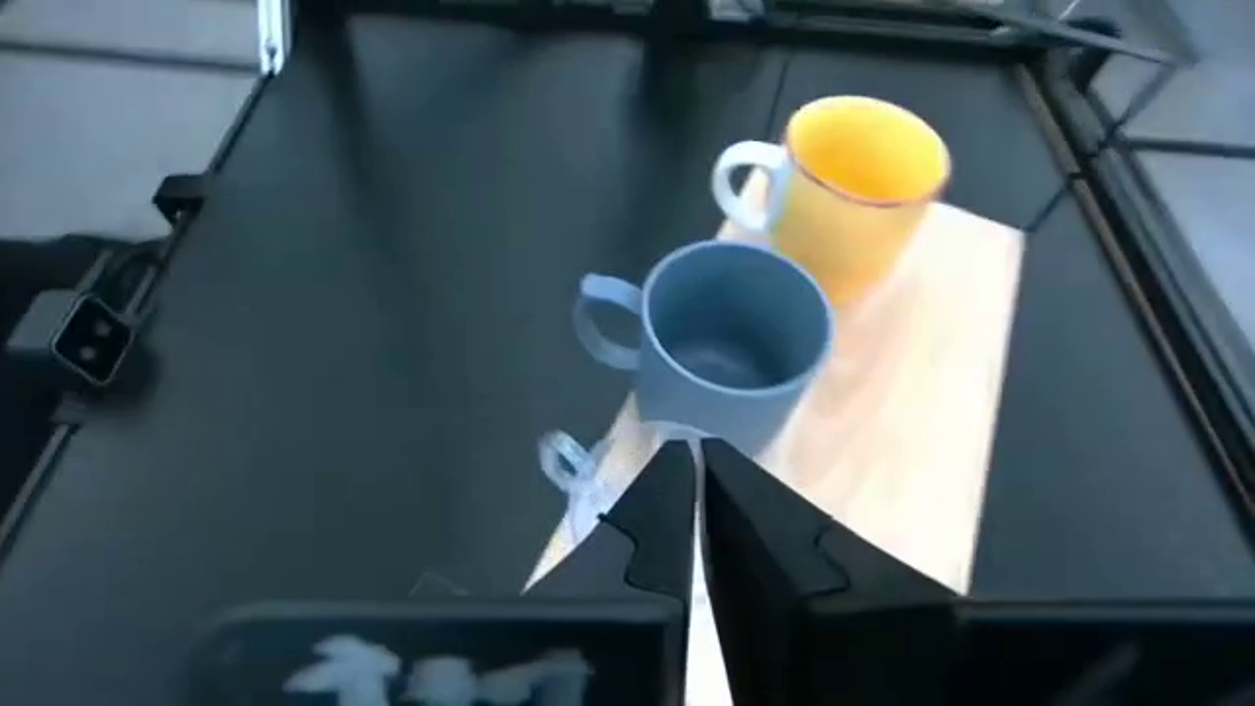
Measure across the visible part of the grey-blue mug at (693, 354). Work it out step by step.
True span ≈ 8.9 cm
Edges: (672, 423), (729, 241)
Span in pixels = √((729 - 672)² + (423 - 241)²) = 191 px
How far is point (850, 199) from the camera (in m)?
0.304
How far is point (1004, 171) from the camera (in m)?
0.535
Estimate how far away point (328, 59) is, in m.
0.561
